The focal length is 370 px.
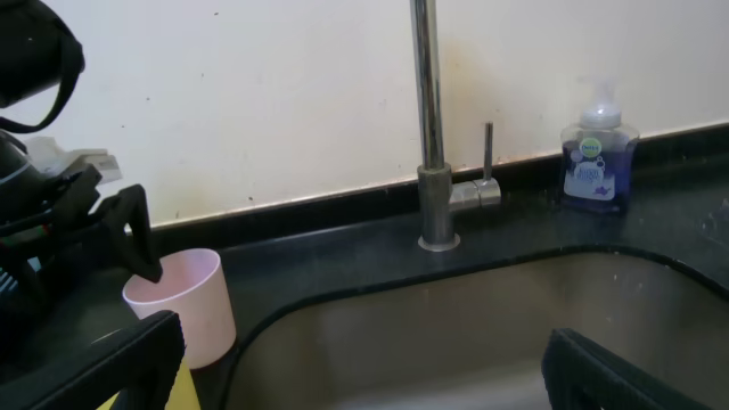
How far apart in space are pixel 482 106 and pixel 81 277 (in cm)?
60.5

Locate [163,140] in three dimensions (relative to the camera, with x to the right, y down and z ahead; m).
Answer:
(-0.257, -0.088, 0.479)

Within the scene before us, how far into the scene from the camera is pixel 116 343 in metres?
0.08

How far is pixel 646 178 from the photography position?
0.53 m

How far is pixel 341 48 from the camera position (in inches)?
17.96

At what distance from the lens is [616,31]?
1.596ft

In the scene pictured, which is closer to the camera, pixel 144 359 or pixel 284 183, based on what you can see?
pixel 144 359

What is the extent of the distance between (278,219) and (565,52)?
17.53 inches

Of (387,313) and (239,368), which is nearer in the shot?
(239,368)

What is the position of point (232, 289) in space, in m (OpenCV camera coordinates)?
(-0.151, 0.094, 0.433)

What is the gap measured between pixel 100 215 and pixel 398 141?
352mm

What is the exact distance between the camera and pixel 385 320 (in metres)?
0.41

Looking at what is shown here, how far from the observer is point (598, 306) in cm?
40.6

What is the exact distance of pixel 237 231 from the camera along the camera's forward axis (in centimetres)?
52.0

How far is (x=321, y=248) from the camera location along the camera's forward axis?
485 millimetres

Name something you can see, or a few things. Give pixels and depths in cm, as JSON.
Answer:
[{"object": "pink cup", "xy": [186, 298], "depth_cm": 29.5}, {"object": "soap bottle", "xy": [596, 160], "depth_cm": 46.3}]

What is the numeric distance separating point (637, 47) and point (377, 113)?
14.20 inches

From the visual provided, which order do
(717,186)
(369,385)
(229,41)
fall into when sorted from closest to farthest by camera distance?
(369,385), (229,41), (717,186)
